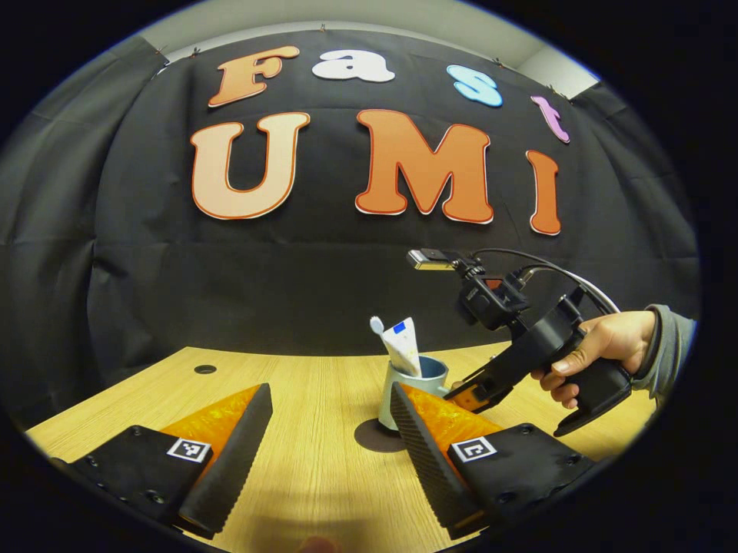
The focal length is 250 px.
Prompt: How far off is pixel [335, 343] from whoever took this picture?
Response: The camera is 630 millimeters from pixel [335, 343].

Prompt: what depth is pixel [332, 210] at
Response: It's roughly 567 millimeters from the lens.

Prompt: Give me the direct distance from pixel [374, 293] to pixel [335, 343].
Response: About 185 millimeters apart.

Prompt: Camera-to-pixel [447, 116] range?
Response: Estimated at 568 millimeters.

Prompt: depth from camera for pixel [470, 246]
Response: I'd estimate 637 millimeters.

Prompt: In this picture, how far from the camera is pixel [351, 317]?
Response: Pixel [351, 317] sits about 622 millimeters away.

Prompt: What's the range from the camera to pixel [374, 293]?
Response: Somewhere near 619 millimeters.

